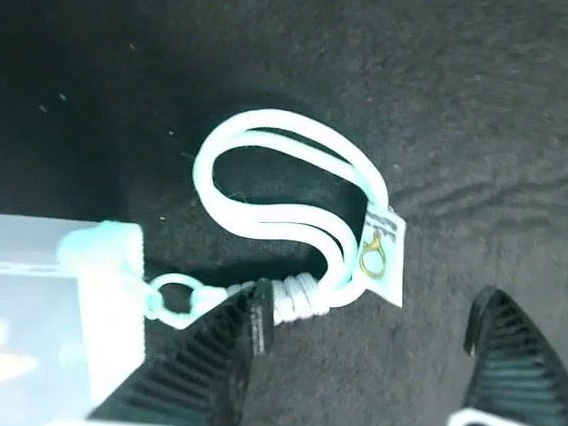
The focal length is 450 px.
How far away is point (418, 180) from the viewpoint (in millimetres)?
164

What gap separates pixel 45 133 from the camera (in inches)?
6.54

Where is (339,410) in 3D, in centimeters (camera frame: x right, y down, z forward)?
(2.3, 8.3, 18.8)

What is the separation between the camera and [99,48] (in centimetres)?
15.9

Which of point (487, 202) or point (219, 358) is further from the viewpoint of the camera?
point (487, 202)

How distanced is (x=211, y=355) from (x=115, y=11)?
120mm

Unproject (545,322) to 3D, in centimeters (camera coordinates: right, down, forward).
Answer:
(10.4, 4.4, 17.4)

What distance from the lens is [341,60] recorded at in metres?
0.156

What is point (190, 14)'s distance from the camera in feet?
0.508

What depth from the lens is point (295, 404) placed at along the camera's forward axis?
0.188m

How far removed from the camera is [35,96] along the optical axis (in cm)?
16.3

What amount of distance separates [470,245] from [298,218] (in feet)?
0.219

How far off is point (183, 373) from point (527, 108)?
141 mm

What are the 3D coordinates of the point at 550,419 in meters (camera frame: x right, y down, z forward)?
(0.046, 0.036, 0.075)

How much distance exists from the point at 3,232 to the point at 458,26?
17.8 centimetres

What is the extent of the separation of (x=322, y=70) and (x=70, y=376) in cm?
15.4

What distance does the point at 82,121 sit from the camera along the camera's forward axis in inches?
6.48

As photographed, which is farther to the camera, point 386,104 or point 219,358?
point 386,104

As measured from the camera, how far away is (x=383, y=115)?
0.159m

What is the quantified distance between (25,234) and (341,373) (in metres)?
0.133
